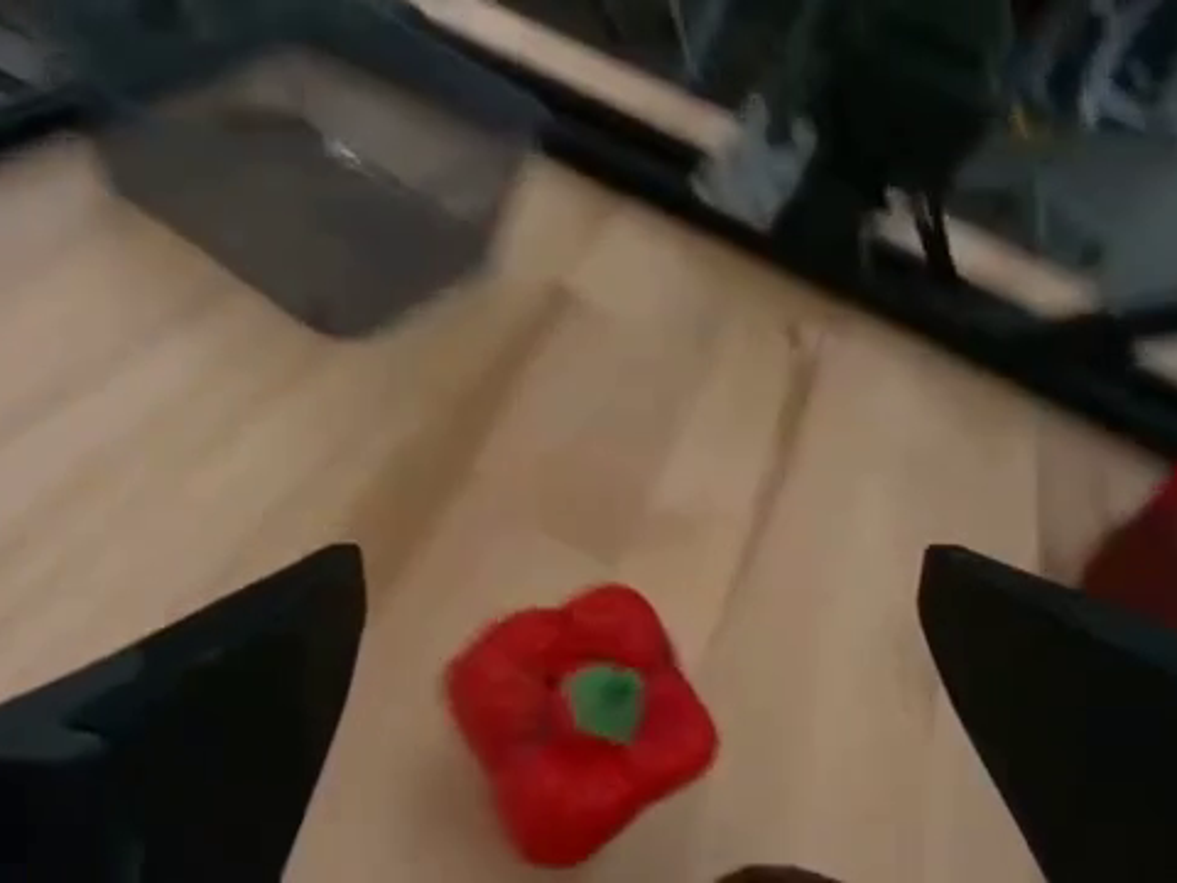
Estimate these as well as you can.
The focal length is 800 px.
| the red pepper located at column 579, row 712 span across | 6 centimeters |
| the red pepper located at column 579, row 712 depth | 20 centimeters |
